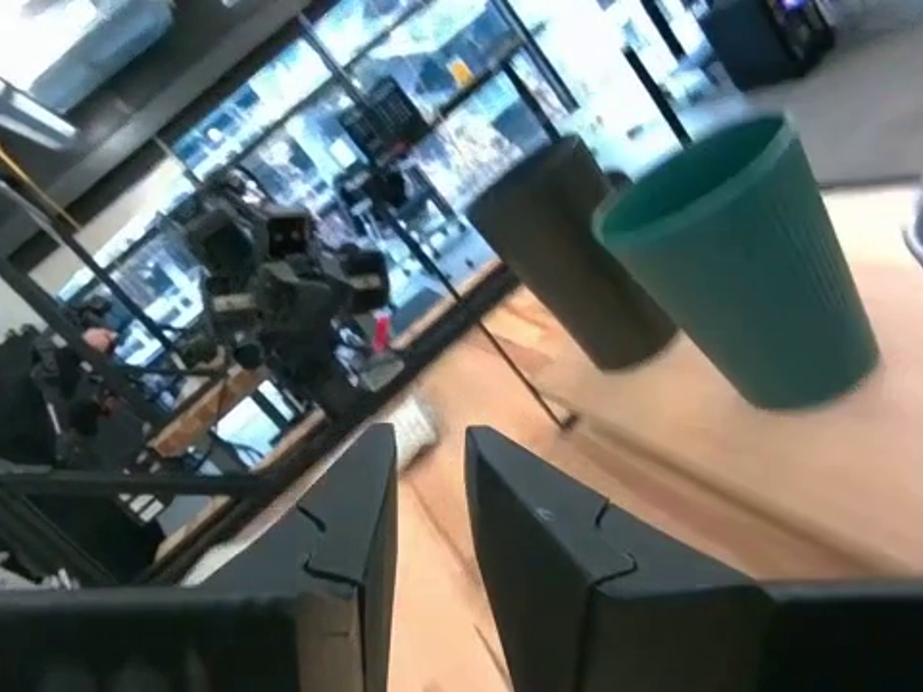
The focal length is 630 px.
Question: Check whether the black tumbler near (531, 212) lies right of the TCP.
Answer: Yes.

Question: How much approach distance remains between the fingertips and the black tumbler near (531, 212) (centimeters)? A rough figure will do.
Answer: 24

